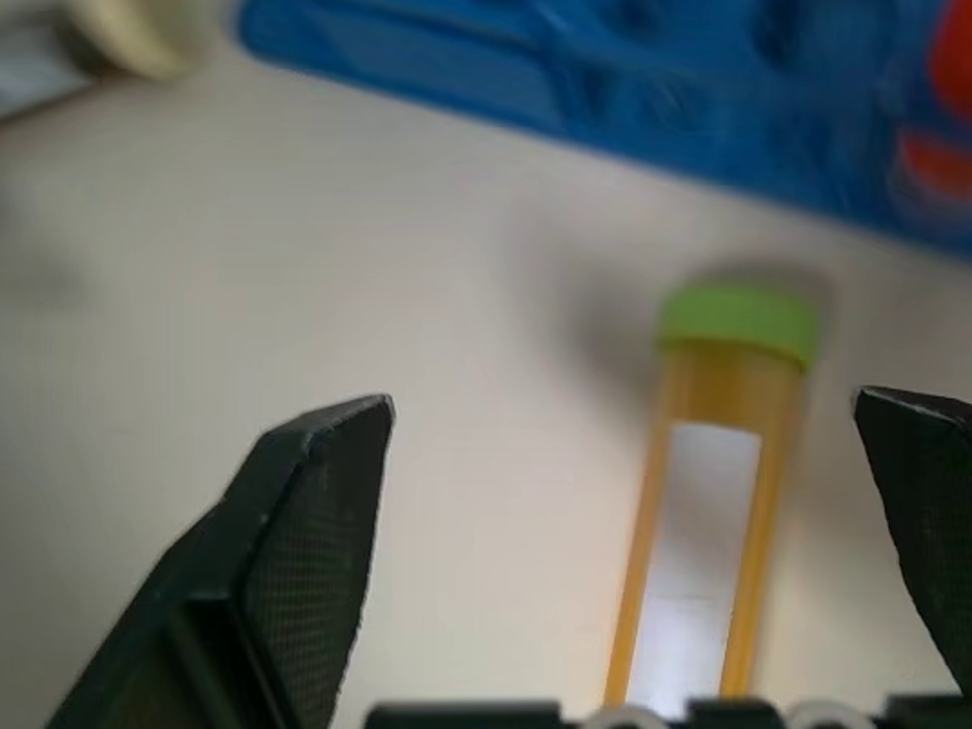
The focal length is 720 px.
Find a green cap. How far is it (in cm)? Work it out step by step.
Position in the image: (771, 320)
Endpoints: (663, 307), (819, 334)
Apparent size = sqrt((819 - 663)^2 + (334 - 307)^2) = 158 px
Physical size ≈ 3.1 cm
Distance = focal length * physical size / apparent size = 720 * 3.1 / 158 = 14.1 cm
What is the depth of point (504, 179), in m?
0.18
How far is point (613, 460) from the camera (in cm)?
16.2
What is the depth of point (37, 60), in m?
0.20
